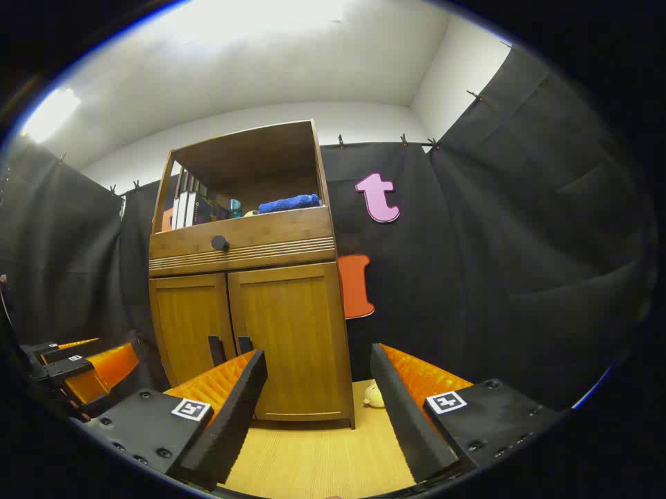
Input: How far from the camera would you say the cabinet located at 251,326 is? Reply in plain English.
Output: The camera sees the cabinet located at 251,326 at a depth of 19.6 inches.
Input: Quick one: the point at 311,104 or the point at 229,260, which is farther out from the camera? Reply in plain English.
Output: Between the point at 229,260 and the point at 311,104, the greater distance from the camera belongs to the point at 311,104.
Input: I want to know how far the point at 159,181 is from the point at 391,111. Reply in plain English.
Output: Taking depth into account, the point at 159,181 and the point at 391,111 are 102.0 inches apart.
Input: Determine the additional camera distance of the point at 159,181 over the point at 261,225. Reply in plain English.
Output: The point at 159,181 sits deeper in the scene than the point at 261,225, by 21.1 inches.
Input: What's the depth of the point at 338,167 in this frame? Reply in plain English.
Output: In this image, the depth of the point at 338,167 is roughly 44.5 inches.
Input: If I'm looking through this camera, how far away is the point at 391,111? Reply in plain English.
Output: The camera sees the point at 391,111 at a depth of 84.8 inches.
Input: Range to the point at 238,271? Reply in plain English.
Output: The point at 238,271 has a depth from the camera of 21.0 inches.
